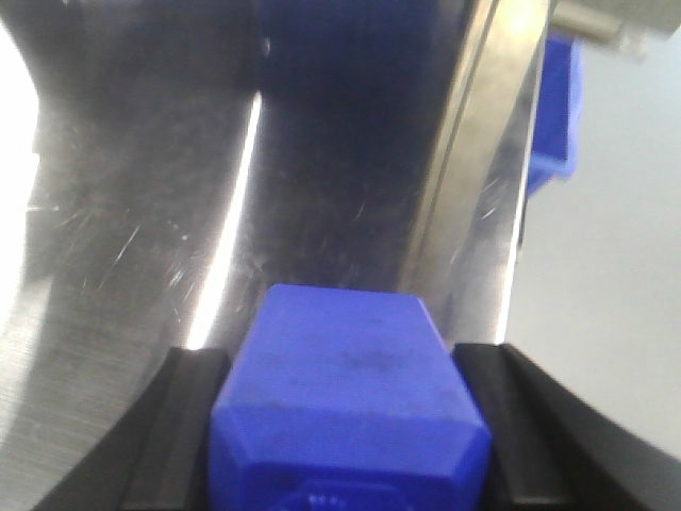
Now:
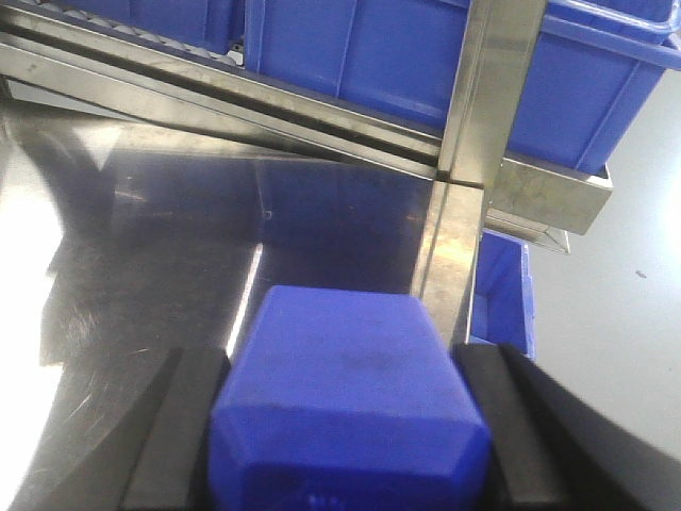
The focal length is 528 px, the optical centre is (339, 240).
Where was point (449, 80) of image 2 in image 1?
out of view
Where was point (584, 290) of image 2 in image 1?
[633, 67]
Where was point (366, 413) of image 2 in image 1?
moved
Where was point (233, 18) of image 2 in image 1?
out of view
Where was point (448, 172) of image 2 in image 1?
out of view
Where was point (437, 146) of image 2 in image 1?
out of view
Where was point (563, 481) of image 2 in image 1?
on the gripper
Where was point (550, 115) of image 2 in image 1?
out of view
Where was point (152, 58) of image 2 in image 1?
out of view
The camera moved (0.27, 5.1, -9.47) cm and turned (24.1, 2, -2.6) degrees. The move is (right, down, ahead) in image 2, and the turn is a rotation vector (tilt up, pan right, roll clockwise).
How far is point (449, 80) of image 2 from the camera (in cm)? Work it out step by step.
In image 1: out of view, so can't triangulate
Estimated depth ≈ 57.9 cm
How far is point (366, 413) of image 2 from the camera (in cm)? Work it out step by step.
In image 1: it moved, so can't triangulate
Estimated depth ≈ 7.7 cm
